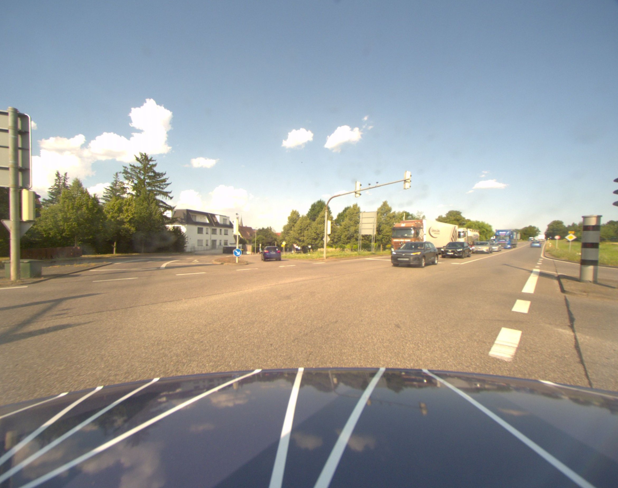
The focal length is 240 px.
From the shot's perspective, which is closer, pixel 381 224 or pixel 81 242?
pixel 81 242

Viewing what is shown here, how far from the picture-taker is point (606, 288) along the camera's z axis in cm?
865

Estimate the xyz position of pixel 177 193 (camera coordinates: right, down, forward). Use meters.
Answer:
(-24.72, -9.49, 44.63)

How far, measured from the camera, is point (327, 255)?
25.0 m

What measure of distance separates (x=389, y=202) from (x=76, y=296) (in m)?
45.7

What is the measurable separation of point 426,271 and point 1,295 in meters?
17.9

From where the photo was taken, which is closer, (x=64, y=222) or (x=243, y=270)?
(x=243, y=270)

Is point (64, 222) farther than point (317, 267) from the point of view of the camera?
Yes

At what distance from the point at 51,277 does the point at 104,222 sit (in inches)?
795

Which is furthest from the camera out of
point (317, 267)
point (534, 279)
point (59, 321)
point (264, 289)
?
point (317, 267)

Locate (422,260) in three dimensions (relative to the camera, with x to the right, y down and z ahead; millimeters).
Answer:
(6832, 1018, 14729)

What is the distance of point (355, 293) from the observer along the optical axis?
8153 millimetres

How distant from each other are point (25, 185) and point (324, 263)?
16.1 metres

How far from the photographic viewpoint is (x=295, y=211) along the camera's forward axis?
2282 inches

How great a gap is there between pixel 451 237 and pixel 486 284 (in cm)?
2541

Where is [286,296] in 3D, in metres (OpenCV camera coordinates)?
(-0.71, 1.63, 7.48)

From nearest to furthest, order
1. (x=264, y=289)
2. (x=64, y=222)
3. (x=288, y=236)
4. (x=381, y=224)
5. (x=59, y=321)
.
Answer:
1. (x=59, y=321)
2. (x=264, y=289)
3. (x=64, y=222)
4. (x=381, y=224)
5. (x=288, y=236)

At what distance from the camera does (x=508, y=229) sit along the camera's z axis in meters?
49.6

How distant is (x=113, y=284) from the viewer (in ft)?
30.1

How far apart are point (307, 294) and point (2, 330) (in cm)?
684

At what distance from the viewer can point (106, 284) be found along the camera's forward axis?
927 cm

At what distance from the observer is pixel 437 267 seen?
53.4ft

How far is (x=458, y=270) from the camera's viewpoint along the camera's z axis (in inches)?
590
